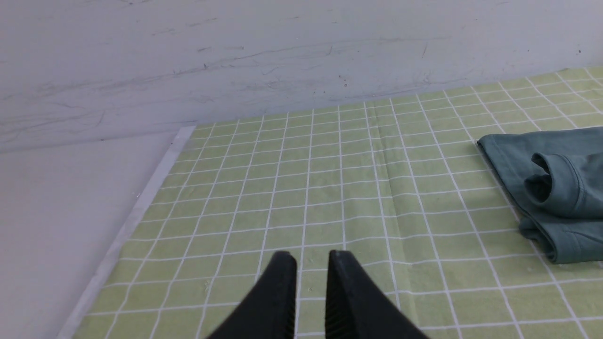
Say which is nearer to the lens: the point at column 147, row 198 or the point at column 345, row 89.

the point at column 147, row 198

Say which is nearer to the lens: the bare white strip at column 56, row 212 or the point at column 425, row 253.

the point at column 425, row 253

Say which is nearer to the lens: the point at column 73, row 105 or the point at column 134, row 206.

the point at column 134, row 206

Say which is nearer to the lens: the point at column 506, row 149 or the point at column 555, row 257.

the point at column 555, row 257

